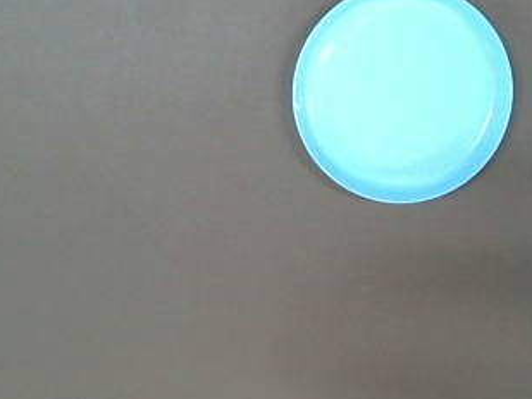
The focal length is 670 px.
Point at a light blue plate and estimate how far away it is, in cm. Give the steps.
Position in the image: (402, 78)
Edges: (293, 92), (512, 92)
Apparent span = 512 - 293 = 219 px
True span: about 18.5 cm
Distance from the camera = focal length * true span / apparent span = 670 * 18.5 / 219 = 56.6 cm
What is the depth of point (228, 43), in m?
0.583
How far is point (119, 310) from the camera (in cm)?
63.2
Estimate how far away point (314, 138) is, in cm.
58.2
